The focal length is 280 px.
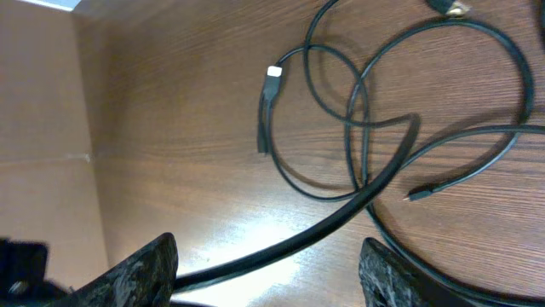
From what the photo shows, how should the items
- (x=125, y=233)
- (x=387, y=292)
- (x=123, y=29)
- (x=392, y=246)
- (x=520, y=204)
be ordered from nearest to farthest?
(x=387, y=292), (x=520, y=204), (x=392, y=246), (x=123, y=29), (x=125, y=233)

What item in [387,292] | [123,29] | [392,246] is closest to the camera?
[387,292]

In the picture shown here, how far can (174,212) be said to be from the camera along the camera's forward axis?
0.552 metres

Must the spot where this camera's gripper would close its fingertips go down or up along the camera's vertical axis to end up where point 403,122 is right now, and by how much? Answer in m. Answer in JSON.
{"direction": "up", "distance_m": 0.063}

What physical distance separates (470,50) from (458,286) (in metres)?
0.205

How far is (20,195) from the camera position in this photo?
0.697 meters

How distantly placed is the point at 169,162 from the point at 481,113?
19.31 inches

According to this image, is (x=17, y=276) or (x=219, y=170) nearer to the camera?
(x=17, y=276)

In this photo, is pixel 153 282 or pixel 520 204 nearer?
pixel 153 282

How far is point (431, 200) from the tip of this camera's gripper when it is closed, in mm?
219

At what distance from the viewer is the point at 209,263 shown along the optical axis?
1.621 feet

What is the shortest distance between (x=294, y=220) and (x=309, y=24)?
0.239m

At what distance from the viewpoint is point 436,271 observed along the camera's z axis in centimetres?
25.9

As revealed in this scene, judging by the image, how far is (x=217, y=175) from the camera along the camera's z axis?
45.0 cm

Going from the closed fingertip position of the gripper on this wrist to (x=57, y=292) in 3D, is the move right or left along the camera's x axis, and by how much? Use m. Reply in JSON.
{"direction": "left", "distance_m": 0.128}

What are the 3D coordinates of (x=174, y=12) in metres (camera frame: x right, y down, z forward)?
(-0.165, -0.240, 0.472)

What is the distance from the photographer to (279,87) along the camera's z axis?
0.347 meters

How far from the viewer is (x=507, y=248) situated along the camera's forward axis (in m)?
0.223

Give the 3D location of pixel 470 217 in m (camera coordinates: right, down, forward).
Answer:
(0.173, 0.057, 0.237)

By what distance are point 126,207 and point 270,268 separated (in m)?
0.475

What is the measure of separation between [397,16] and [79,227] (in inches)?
36.70

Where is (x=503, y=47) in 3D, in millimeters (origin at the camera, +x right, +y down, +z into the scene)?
(179, -80, 209)

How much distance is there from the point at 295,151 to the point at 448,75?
0.176m

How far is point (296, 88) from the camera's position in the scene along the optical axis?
1.095ft

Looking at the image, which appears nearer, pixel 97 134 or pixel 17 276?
pixel 17 276

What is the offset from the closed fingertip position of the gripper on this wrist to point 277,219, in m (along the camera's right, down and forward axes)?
(0.010, 0.057, 0.283)

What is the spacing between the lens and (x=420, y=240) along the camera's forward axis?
0.870 ft
